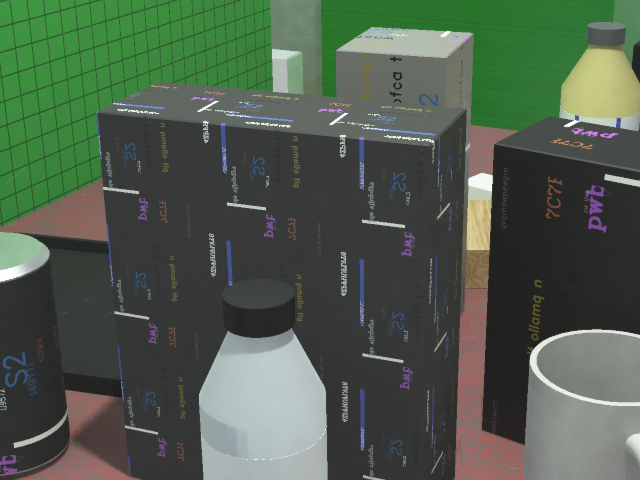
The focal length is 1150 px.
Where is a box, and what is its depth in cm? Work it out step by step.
Pixel: (307, 227)
Edge pixels: (112, 281), (460, 281)
Apparent size = 460 − 112 = 348 px
Physical size ≈ 17.6 cm
Distance from the camera = focal length × physical size ÷ apparent size = 1150 × 17.6 ÷ 348 = 58.2 cm
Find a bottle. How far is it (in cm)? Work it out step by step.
Pixel: (262, 393)
Edge pixels: (205, 381), (319, 378)
Apparent size = √((319 − 205)² + (381 − 378)²) = 114 px
Physical size ≈ 4.8 cm
Distance from the camera = focal length × physical size ÷ apparent size = 1150 × 4.8 ÷ 114 = 48.4 cm
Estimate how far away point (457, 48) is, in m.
0.707
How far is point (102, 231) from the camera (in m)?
0.973
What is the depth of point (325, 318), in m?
0.547
